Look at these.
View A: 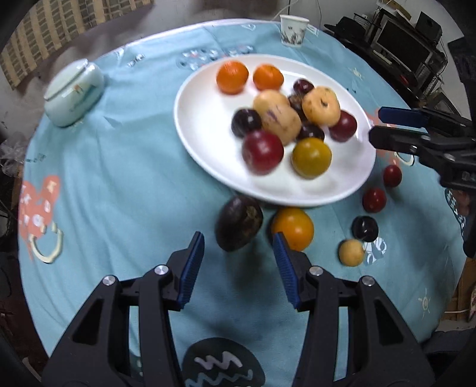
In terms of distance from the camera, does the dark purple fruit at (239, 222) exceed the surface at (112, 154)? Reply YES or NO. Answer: NO.
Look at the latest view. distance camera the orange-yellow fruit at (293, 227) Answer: 13.9 centimeters.
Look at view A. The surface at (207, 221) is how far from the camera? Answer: 16.6 centimeters.
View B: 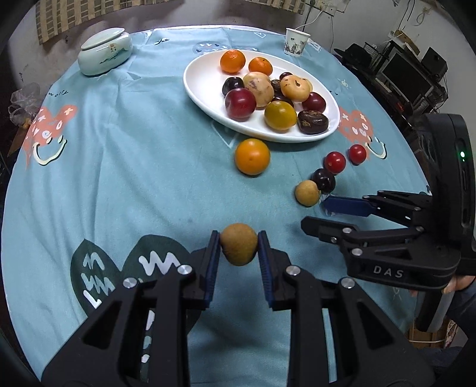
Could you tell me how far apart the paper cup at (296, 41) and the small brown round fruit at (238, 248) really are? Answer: 53.8 centimeters.
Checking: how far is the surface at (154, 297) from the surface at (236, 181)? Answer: 14.7 centimeters.
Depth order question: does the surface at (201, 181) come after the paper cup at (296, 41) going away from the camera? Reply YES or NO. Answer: NO.
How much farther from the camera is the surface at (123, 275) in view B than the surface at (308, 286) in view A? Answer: 5.4 centimeters.
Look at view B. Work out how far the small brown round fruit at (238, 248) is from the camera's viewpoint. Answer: 10.7 centimeters.
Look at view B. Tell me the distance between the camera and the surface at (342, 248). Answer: 10.5 centimeters.
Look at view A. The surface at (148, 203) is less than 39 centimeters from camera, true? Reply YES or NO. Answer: YES.
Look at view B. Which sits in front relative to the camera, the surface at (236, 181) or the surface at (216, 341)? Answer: The surface at (216, 341).
